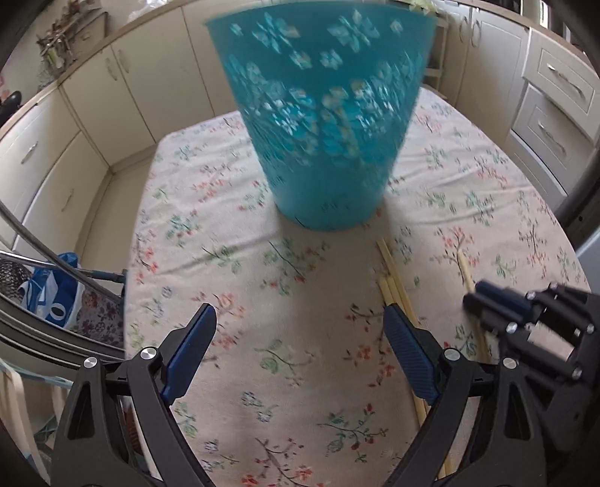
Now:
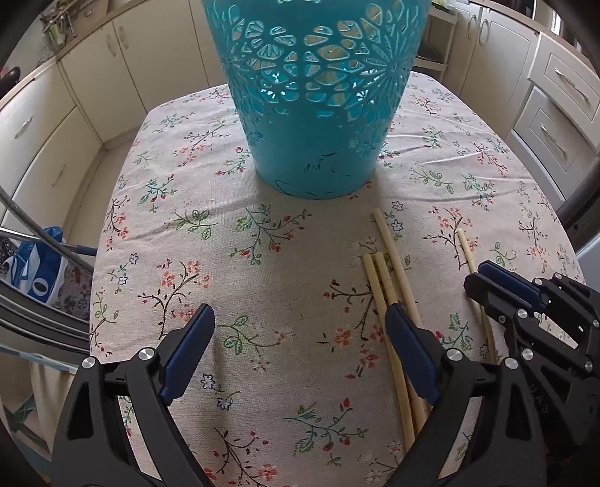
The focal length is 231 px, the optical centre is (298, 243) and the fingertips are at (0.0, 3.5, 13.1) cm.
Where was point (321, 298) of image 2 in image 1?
[343, 321]
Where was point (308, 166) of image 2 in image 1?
[325, 204]
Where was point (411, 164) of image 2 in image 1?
[416, 188]
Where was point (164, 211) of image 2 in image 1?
[191, 246]
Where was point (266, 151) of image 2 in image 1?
[286, 192]
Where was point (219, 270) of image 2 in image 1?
[252, 301]
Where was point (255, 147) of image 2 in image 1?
[275, 188]
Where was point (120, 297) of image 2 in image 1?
[157, 328]
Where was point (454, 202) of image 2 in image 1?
[457, 222]
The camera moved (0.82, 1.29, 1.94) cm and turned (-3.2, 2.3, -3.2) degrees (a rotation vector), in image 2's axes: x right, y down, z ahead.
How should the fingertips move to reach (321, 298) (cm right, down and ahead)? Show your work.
Same point in image 1: (343, 321)
Lens distortion: too large to triangulate
Depth ≈ 12.8 cm
Right of the camera = (x − centre x) × depth / focal length = (321 − 298) × 12.8 / 231 = 1.3 cm
Down from the camera = (y − centre y) × depth / focal length = (298 − 243) × 12.8 / 231 = 3.0 cm
Offset = (right, down, depth) − fingertips = (1.3, 3.0, 12.8) − (0.0, 3.5, 13.1) = (1.3, -0.5, -0.3) cm
Is that point where the fingertips would close? yes
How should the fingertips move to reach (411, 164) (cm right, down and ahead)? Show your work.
Same point in image 1: (416, 188)
Lens distortion: too large to triangulate
Depth ≈ 18.2 cm
Right of the camera ≈ 10.2 cm
Down from the camera ≈ -7.2 cm
Offset = (right, down, depth) − fingertips = (10.2, -7.2, 18.2) − (0.0, 3.5, 13.1) = (10.2, -10.7, 5.1) cm
Is that point where the fingertips would close? no
